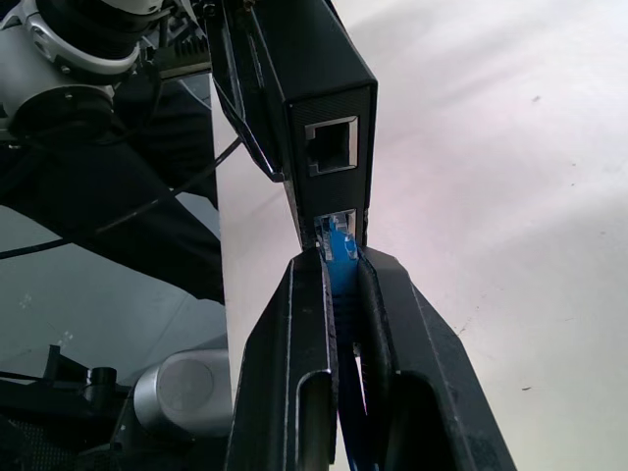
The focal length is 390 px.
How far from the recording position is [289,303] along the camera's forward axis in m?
0.068

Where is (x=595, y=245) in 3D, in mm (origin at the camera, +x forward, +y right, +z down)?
(189, 141, 5)

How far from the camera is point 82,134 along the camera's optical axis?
248mm

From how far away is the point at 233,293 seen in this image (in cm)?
25.6

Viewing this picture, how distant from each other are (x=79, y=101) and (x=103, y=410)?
34.7 centimetres

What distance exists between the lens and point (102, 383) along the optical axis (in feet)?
1.451

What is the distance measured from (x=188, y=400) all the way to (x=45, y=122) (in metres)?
0.263

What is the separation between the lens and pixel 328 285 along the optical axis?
0.238 feet

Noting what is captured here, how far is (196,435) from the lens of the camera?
0.357 metres

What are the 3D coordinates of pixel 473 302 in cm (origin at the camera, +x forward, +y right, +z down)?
(19.9, 8.5, 3.5)

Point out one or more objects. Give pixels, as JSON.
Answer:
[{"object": "blue Ethernet cable", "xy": [338, 245]}]

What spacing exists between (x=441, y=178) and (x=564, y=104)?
8.7 cm

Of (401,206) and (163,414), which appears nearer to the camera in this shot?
(401,206)

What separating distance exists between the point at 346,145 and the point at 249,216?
8.00 inches

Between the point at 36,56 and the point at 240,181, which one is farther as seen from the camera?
the point at 240,181

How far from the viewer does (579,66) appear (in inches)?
9.66

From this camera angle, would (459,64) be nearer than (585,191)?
No

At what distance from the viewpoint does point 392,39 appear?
32.7 cm
